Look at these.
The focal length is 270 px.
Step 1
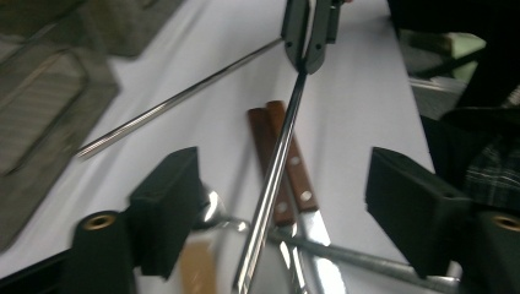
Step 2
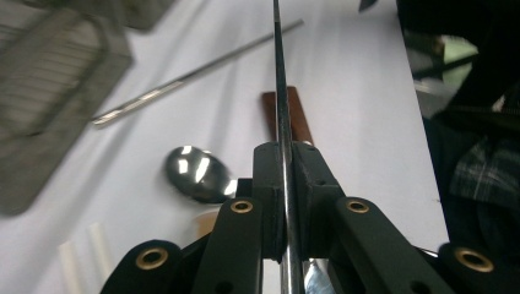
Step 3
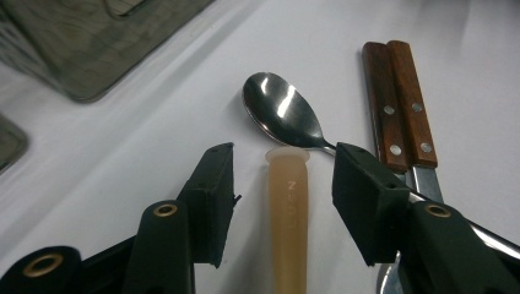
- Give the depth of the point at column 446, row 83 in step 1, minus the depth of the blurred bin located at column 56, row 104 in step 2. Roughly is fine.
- 1044 millimeters
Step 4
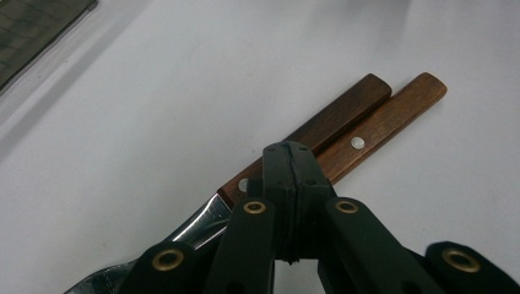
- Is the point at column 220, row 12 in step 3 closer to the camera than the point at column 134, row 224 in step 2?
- No
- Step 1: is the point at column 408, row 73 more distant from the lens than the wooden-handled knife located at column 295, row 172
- Yes
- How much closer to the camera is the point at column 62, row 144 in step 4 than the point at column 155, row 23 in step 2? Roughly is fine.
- 133 millimeters
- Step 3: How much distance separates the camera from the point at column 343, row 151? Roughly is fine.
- Approx. 91 millimeters
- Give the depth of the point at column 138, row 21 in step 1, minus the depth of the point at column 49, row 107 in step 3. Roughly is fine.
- 111 millimeters
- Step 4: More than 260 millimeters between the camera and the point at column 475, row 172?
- No
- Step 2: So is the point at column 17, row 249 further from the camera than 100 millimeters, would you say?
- Yes
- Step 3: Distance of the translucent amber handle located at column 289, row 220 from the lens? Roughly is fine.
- Approx. 108 millimeters
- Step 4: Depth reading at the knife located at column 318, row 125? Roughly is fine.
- Approx. 119 millimeters
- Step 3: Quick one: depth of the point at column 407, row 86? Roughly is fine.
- Approx. 162 millimeters
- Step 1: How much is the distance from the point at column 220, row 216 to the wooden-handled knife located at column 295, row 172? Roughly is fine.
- Approx. 58 millimeters
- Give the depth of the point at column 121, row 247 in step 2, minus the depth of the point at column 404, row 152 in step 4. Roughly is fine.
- 28 millimeters
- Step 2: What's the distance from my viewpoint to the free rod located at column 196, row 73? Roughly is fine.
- Approx. 236 millimeters
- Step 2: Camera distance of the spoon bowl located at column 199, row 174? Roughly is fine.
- Approx. 169 millimeters
